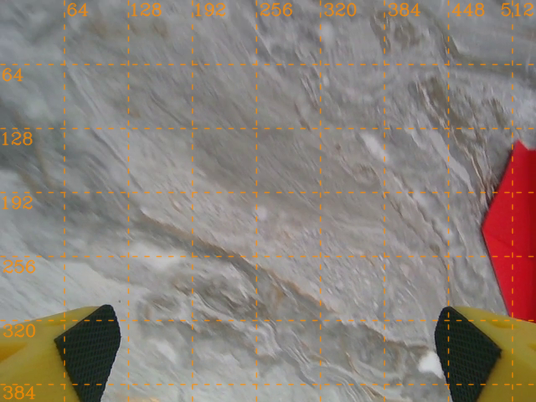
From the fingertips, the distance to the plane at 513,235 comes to 11.4 inches.
